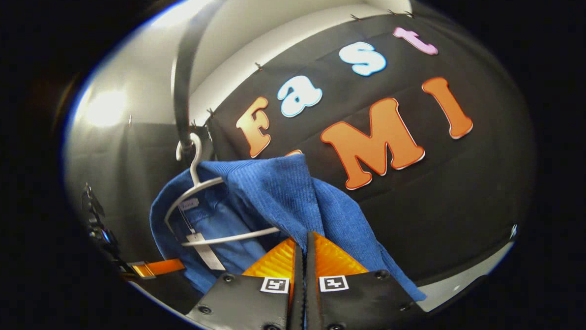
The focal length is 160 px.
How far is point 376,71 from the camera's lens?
0.522m

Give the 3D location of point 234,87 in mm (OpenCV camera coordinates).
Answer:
(-435, -638, 962)

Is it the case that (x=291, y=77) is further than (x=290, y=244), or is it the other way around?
(x=291, y=77)

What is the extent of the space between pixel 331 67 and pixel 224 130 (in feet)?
2.591

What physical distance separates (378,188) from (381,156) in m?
0.152

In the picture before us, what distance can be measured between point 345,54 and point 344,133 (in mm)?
487

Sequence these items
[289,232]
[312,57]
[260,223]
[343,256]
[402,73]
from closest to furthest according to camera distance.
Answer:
1. [343,256]
2. [289,232]
3. [260,223]
4. [402,73]
5. [312,57]

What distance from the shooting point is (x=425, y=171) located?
1.591 feet

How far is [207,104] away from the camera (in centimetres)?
112.1

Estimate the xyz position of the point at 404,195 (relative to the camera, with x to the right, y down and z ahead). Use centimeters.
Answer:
(46.7, 14.6, 53.3)

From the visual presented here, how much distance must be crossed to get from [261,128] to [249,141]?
0.121 meters

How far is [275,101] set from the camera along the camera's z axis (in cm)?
78.1

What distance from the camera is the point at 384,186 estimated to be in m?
0.572

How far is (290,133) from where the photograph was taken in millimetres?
749

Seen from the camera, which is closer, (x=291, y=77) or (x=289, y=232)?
(x=289, y=232)

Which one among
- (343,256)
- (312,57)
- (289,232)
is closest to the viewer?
(343,256)

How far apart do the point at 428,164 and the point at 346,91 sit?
0.510m

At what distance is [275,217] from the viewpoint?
5.08 inches

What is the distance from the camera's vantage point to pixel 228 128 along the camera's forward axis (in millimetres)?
961

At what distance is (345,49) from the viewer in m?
0.570

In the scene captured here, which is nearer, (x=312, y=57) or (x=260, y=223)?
(x=260, y=223)

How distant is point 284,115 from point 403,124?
1.834 feet

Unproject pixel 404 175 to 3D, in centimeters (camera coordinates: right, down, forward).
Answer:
(45.6, 4.8, 53.1)
